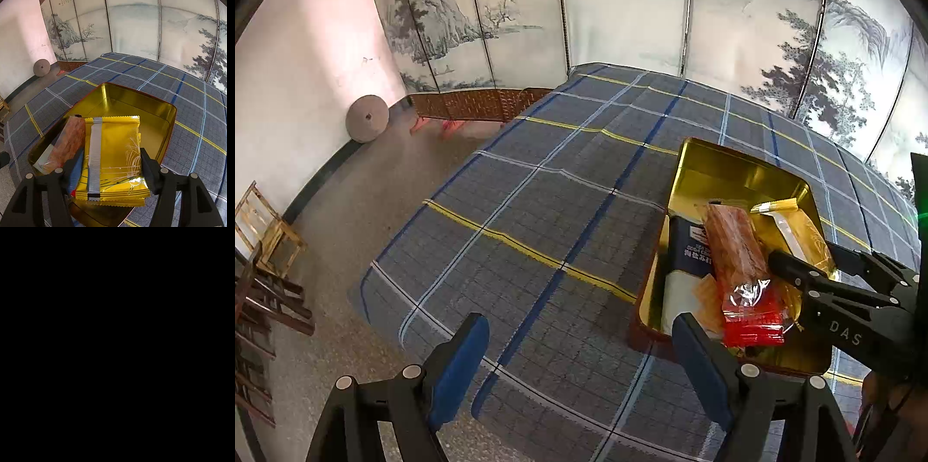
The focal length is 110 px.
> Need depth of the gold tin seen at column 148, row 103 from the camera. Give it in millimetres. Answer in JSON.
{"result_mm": 216}
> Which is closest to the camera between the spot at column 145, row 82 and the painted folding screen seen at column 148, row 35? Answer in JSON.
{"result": "spot at column 145, row 82"}
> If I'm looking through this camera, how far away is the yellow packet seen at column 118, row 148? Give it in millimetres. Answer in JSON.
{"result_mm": 104}
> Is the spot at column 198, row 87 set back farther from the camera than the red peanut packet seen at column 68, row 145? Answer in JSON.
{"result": true}
